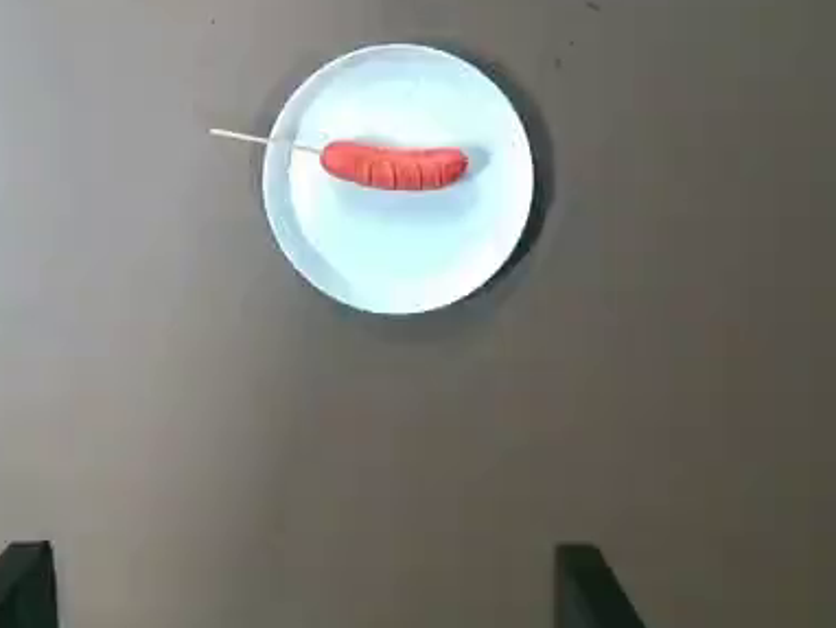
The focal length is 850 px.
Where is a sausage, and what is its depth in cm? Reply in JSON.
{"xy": [357, 163], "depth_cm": 56.4}
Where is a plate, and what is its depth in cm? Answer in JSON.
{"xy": [386, 252], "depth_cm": 60.2}
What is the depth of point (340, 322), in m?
0.615
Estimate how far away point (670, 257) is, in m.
0.596
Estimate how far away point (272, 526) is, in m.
0.643
